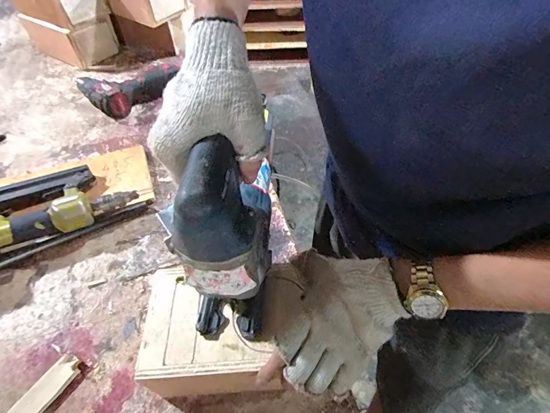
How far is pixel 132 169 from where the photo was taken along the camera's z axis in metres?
0.629

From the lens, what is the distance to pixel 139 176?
0.616 m

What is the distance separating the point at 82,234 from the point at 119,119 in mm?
296

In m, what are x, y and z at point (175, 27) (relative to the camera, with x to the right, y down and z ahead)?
(-0.243, -0.442, 0.865)

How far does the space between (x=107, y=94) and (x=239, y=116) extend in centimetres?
57.0

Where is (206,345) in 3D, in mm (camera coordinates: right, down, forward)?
(-69, 142, 353)

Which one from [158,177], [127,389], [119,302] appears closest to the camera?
[127,389]

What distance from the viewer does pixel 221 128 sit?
251 mm

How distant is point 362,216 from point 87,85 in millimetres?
651

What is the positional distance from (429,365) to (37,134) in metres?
0.808

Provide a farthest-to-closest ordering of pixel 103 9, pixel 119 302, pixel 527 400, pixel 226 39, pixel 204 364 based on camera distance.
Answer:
pixel 527 400
pixel 103 9
pixel 119 302
pixel 204 364
pixel 226 39

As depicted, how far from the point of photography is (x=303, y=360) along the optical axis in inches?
12.64

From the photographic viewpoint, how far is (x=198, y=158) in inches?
9.51

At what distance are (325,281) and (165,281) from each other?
18.7 centimetres

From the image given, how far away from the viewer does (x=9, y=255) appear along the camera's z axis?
0.524 m

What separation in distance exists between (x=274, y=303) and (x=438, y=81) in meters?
0.276

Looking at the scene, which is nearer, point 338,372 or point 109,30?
point 338,372

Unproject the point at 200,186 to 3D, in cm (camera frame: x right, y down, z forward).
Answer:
(-4.8, -1.3, 22.5)

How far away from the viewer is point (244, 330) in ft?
1.172

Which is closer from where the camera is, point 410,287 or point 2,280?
point 410,287

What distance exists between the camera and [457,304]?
299 millimetres

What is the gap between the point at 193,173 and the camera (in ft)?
0.766

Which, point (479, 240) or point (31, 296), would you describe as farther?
point (31, 296)
